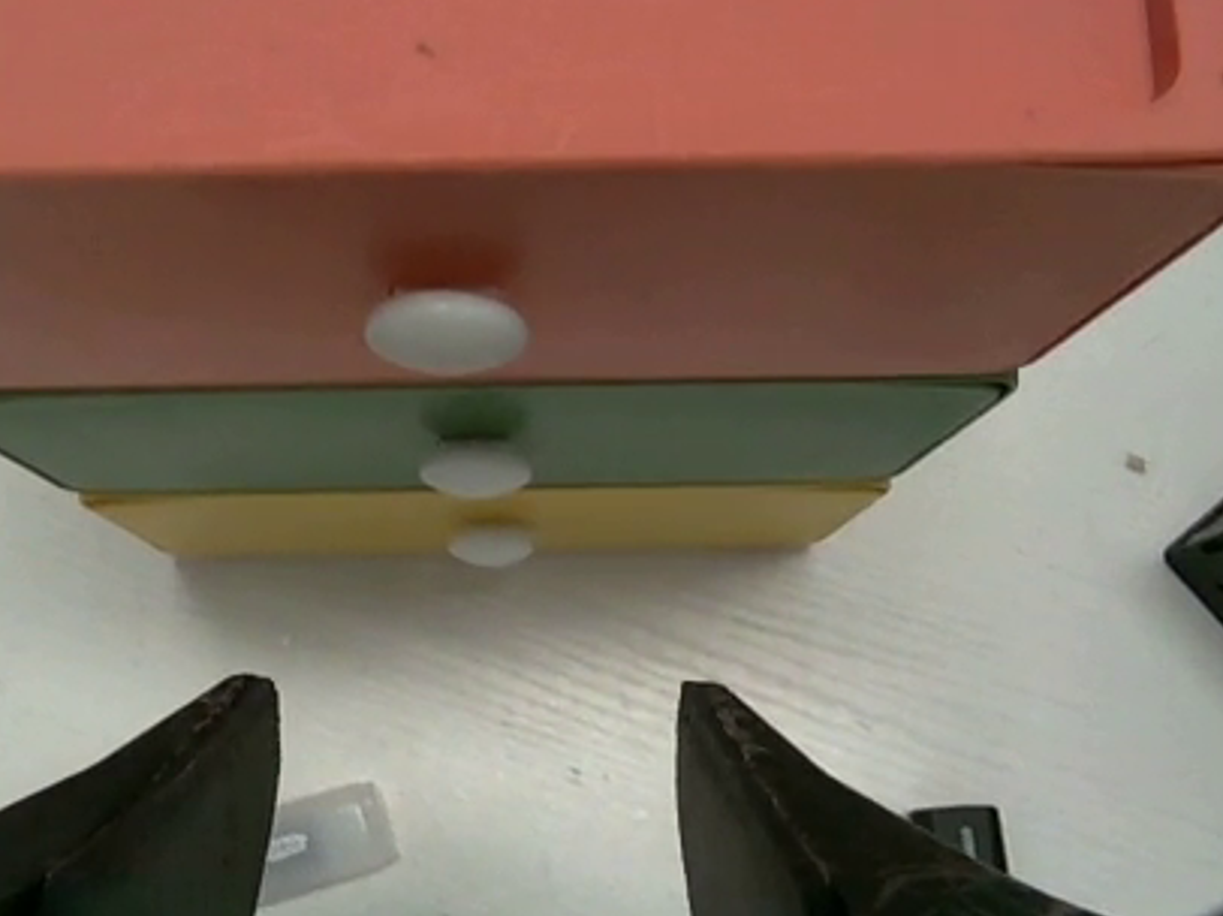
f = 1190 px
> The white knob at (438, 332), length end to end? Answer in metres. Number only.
0.021
